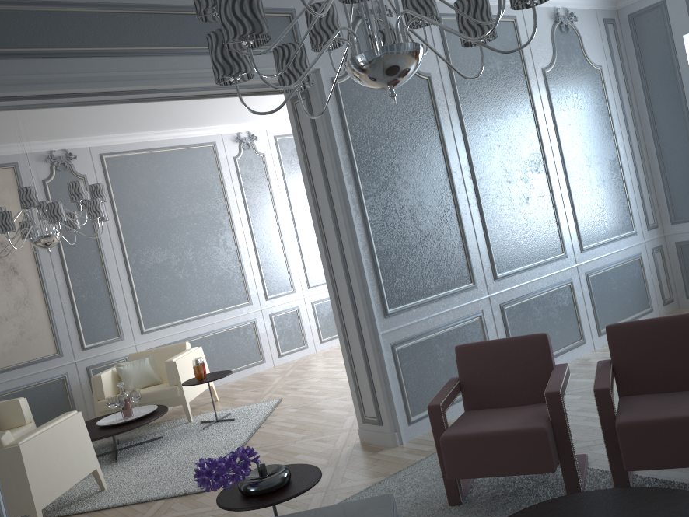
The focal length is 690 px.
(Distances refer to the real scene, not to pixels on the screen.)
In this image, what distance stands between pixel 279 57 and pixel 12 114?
3.90 metres

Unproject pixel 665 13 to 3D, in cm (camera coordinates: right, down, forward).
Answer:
(264, -201, 564)

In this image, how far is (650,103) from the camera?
5.90m

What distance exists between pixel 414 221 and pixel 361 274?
0.54m

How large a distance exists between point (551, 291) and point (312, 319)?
3653 millimetres

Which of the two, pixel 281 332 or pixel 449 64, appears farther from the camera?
pixel 281 332

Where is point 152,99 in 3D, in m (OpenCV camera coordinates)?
(-1.01, -0.83, 3.60)

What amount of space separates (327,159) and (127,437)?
3.25 m

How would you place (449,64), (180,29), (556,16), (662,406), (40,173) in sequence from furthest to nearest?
1. (40,173)
2. (556,16)
3. (180,29)
4. (662,406)
5. (449,64)

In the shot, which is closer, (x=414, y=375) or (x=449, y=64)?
(x=449, y=64)

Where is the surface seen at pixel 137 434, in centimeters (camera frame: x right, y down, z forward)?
(-174, 148, 580)

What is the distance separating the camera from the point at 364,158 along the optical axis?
410cm

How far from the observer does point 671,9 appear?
5.62 metres

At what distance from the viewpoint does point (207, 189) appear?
7.49 m

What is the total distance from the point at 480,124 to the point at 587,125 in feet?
4.16

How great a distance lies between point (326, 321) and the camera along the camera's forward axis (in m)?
8.23

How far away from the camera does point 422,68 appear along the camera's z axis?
14.7ft

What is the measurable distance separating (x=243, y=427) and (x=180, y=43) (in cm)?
297

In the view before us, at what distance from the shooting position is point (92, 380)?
19.6ft

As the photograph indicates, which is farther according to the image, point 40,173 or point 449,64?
point 40,173

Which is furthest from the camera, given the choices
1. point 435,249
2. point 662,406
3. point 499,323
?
point 499,323

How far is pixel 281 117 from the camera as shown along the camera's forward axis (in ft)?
25.8

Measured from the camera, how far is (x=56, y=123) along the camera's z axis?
19.4 ft
